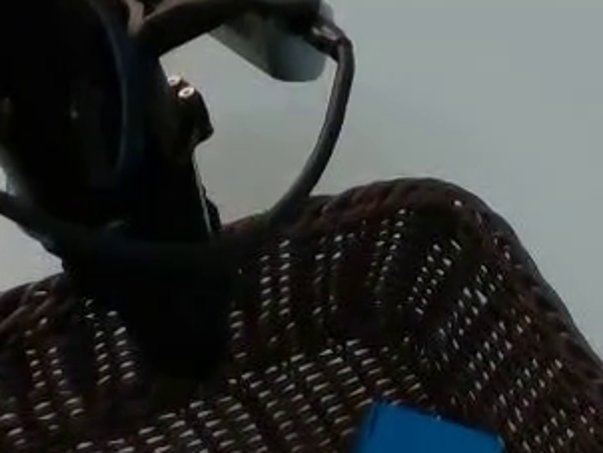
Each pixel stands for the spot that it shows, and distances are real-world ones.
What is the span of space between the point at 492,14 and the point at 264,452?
33.2cm

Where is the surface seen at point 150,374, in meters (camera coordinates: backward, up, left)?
(-0.508, -0.062, 0.063)

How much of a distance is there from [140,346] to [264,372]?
0.111m

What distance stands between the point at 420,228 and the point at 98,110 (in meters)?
0.193

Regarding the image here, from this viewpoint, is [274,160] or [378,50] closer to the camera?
[274,160]

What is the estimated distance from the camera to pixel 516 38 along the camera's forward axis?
720 millimetres

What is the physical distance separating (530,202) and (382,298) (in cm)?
12.8

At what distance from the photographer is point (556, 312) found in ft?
1.617

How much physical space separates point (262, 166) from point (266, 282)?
130mm

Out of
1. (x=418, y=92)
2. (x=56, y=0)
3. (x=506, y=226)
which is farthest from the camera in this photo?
(x=418, y=92)

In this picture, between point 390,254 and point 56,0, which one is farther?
point 390,254

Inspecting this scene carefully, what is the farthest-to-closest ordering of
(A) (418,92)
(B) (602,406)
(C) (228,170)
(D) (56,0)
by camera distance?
(A) (418,92)
(C) (228,170)
(B) (602,406)
(D) (56,0)

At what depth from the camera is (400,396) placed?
0.548 meters

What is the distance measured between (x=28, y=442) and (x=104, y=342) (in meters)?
0.054

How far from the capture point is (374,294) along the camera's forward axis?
1.817 ft

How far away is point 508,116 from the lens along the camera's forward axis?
68.0 cm

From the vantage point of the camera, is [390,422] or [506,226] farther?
[506,226]

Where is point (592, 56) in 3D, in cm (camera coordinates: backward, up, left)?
(-71.8, 10.0, -17.1)

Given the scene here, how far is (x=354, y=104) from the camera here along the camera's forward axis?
672 mm

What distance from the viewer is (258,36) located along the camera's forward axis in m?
0.415

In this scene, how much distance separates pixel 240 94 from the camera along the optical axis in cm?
66.7

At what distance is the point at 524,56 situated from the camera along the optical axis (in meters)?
0.711

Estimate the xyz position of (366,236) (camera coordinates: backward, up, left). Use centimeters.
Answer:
(-53.0, -0.4, -2.8)
